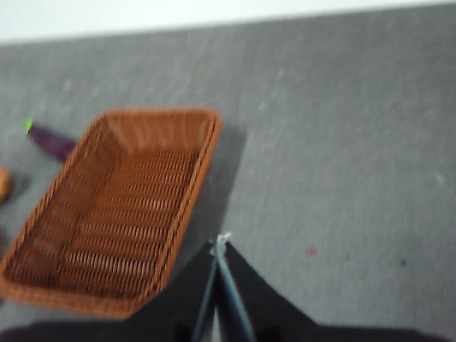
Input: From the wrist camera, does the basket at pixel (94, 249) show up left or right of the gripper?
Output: left
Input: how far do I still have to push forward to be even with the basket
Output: 28.0 cm
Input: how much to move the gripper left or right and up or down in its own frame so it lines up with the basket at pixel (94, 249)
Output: left: 15.0 cm; down: 17.5 cm
